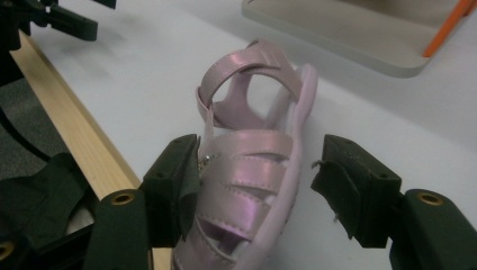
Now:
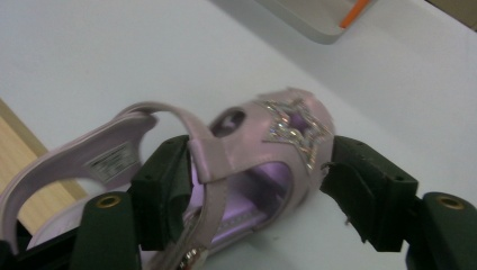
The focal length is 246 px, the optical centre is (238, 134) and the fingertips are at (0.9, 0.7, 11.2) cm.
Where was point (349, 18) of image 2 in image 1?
[433, 46]
